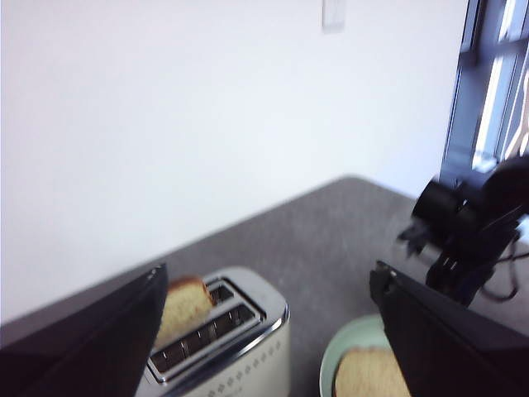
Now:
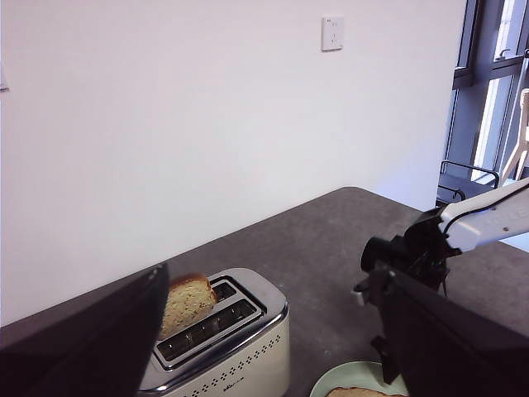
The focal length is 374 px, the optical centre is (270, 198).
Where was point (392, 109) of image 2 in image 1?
[394, 95]
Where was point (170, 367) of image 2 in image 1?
[164, 380]
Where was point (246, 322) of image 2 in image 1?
[245, 329]
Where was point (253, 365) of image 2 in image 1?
[252, 375]
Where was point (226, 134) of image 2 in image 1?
[222, 125]
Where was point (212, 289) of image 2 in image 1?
[209, 292]
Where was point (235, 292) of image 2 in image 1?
[233, 295]
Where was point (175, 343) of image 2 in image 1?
[170, 353]
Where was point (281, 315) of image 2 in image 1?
[281, 320]
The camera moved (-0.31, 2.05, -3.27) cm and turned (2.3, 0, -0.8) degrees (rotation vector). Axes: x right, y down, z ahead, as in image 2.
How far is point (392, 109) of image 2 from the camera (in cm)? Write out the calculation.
Same point in image 1: (394, 95)
Lens distortion: small
With the camera's turn undone = (394, 95) rotated by (-2.3, 0, 0.8) degrees = (394, 113)
Parallax in y = 113 - 109 = 4 px, too small to triangulate
Depth ≈ 132.2 cm
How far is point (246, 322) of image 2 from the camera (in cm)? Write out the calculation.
Same point in image 1: (245, 329)
Lens distortion: small
With the camera's turn undone = (245, 329) rotated by (-2.3, 0, 0.8) degrees = (243, 346)
Parallax in y = 346 - 322 = 24 px
Pixels from centre = 346 - 198 = 148 px
Depth = (focal length · move down - pixels from centre · move ahead) / parallax = (374 · 2.05 - 148 · (-3.27)) / 24 = (766.7 - (-483.96)) / 24 = 1250.66 / 24 = 52.1 cm
